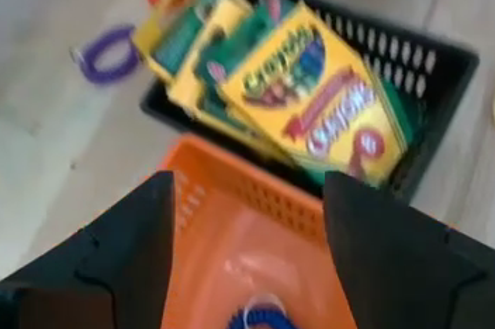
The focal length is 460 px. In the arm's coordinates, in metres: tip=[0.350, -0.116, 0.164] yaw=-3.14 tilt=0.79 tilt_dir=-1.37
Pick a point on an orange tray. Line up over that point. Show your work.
Orange tray: pixel (249, 238)
Spot straight below the gripper: (282, 258)
Gap right in the image: about -0.018 m
Gap up in the image: about 0.013 m
Image right, in the arm's axes = (cos(yaw), sin(yaw)) = (cos(-3.14), sin(-3.14)) = (-1.000, -0.002)
Image up, in the arm's axes = (-sin(yaw), cos(yaw)) = (0.002, -1.000)
Move = gap right * image right + gap up * image up = -0.018 * (-1.000, -0.002) + 0.013 * (0.002, -1.000) = (0.018, -0.013) m
New position = tip + move = (0.350, -0.116) + (0.018, -0.013) = (0.368, -0.129) m
Distance to move = sqrt(0.018^2 + (-0.013)^2) = 0.022 m
Lined up before moving (within 0.02 m)? 0.022 >= 0.02, so no
